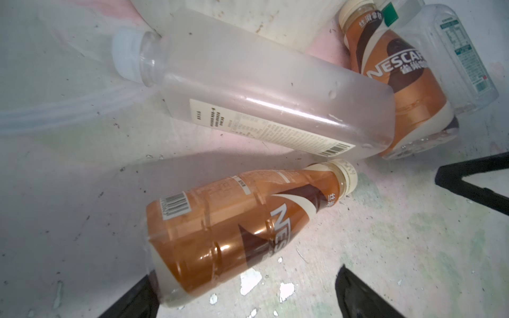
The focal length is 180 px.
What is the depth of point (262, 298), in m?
0.154
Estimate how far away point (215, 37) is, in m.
0.113
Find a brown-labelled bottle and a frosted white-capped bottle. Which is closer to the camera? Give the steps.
Brown-labelled bottle: pixel (255, 228), depth ≈ 9.0 cm
Frosted white-capped bottle: pixel (237, 84), depth ≈ 11.2 cm
Compare the depths: 9.0 < 11.2
Closer: brown-labelled bottle
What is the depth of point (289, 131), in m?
0.136
